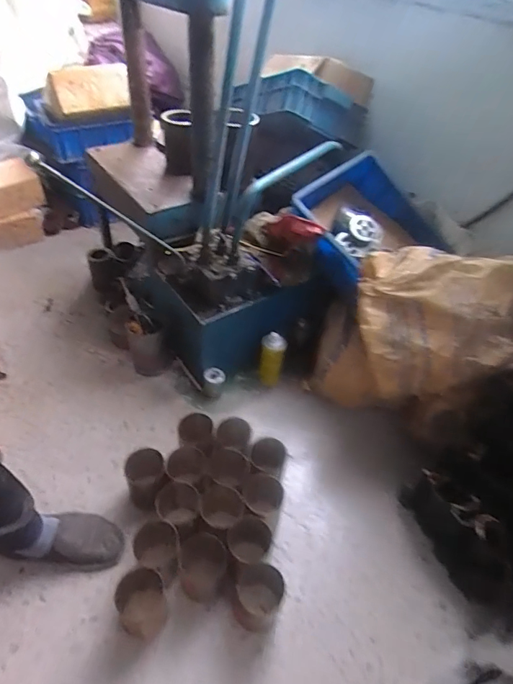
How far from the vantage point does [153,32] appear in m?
2.02

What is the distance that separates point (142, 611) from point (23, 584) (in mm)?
295

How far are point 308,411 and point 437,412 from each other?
13.61 inches

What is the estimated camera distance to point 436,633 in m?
0.92

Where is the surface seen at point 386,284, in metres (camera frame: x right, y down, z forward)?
(0.299, -0.132, 1.022)

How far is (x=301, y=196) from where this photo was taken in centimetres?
121.8

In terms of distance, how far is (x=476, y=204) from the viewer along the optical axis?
4.216ft

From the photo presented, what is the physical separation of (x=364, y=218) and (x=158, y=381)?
2.485ft

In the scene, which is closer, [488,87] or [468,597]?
[468,597]

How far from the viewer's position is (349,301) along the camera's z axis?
48.89 inches

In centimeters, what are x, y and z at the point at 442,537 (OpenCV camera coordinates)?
(41.7, 44.0, 100.0)

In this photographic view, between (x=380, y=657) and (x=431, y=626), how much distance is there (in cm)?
13.0

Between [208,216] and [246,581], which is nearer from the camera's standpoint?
[246,581]

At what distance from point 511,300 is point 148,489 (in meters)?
0.95

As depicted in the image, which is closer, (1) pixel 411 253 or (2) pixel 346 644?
(2) pixel 346 644

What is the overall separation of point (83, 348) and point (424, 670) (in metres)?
1.19

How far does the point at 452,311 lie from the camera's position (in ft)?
3.23

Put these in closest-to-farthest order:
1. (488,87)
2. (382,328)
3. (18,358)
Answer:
(382,328) < (488,87) < (18,358)

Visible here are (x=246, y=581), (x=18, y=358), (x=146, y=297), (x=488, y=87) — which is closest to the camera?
(x=246, y=581)

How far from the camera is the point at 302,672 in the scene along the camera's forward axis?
85.9 cm

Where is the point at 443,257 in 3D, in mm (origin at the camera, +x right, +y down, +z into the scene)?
(429, -194, 1022)

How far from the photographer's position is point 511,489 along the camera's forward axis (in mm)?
921

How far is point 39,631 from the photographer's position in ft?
2.89
